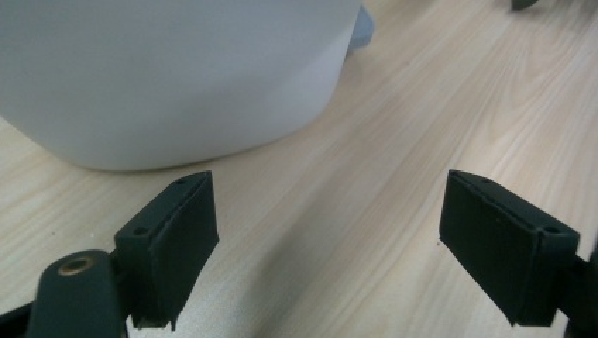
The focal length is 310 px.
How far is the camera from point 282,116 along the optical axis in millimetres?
163

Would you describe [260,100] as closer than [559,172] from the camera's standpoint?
Yes

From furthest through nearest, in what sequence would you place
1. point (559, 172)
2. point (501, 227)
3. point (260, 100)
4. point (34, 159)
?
point (559, 172)
point (34, 159)
point (260, 100)
point (501, 227)

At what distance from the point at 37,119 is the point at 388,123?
0.184 m

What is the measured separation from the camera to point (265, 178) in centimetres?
17.4

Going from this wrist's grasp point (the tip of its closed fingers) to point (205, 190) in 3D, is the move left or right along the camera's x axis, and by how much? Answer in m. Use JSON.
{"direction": "left", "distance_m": 0.038}

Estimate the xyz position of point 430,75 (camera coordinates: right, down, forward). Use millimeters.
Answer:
(100, -70, 227)

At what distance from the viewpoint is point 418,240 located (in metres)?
0.162

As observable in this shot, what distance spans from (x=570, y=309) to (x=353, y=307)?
0.304 feet

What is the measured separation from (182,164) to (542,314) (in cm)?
15.5

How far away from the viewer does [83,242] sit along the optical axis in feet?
0.484

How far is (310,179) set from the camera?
0.176 metres

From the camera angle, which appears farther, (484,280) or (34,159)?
(34,159)

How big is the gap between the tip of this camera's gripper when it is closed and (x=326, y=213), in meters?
0.056

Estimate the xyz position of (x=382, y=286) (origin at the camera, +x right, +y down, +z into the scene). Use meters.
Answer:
(0.042, 0.058, 0.148)

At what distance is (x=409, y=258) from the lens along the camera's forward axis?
15.6 centimetres

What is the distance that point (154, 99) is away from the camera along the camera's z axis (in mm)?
124

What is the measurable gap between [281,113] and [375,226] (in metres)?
0.079

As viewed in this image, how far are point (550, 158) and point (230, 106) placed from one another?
0.203m

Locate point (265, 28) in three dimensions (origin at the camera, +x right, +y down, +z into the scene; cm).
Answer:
(-1.2, -5.2, 11.4)

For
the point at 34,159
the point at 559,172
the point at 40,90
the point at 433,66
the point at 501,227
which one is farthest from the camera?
the point at 433,66

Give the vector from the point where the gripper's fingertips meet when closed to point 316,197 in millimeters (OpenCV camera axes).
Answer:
(0, 10, 58)

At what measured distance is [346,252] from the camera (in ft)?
0.510

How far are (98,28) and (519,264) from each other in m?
0.133

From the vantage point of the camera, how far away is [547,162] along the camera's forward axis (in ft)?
0.635

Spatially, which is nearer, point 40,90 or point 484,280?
point 484,280

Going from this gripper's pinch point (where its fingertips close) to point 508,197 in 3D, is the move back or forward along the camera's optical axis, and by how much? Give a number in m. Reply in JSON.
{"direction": "back", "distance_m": 0.036}
